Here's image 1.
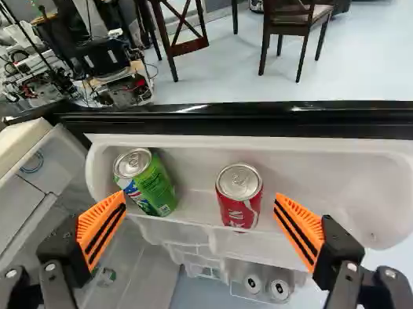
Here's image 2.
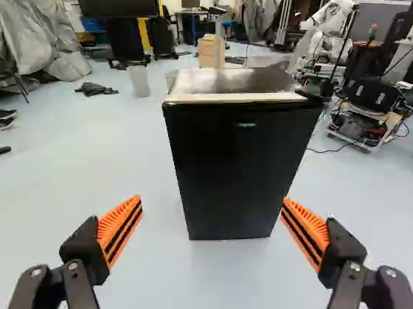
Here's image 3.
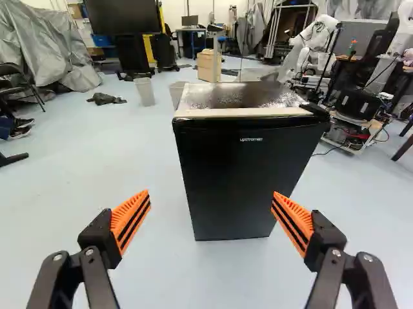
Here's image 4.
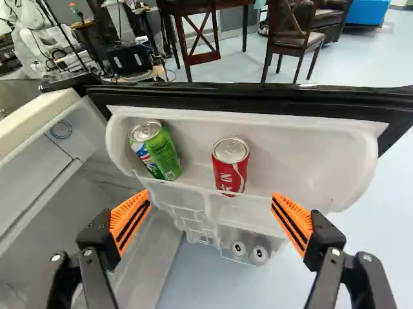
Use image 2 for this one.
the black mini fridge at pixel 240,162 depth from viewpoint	2.0 feet
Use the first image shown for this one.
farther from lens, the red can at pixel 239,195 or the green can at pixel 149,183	the green can
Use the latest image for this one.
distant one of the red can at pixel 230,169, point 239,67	point 239,67
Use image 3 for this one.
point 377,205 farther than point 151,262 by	1.0 feet
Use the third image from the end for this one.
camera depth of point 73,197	4.1 feet
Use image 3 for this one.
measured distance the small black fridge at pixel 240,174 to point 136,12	13.2 feet
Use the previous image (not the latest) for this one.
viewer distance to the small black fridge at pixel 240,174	1.9 feet
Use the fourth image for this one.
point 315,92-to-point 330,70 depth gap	5.6 feet
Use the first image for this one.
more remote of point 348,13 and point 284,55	point 348,13
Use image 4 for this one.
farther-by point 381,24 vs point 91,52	1.2 feet
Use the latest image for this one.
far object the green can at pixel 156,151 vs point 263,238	point 263,238
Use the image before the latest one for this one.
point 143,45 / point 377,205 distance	16.0 feet
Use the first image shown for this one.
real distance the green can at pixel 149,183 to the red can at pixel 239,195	0.4 feet
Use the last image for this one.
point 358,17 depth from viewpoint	8.2 feet
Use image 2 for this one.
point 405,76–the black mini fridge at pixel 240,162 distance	6.7 feet
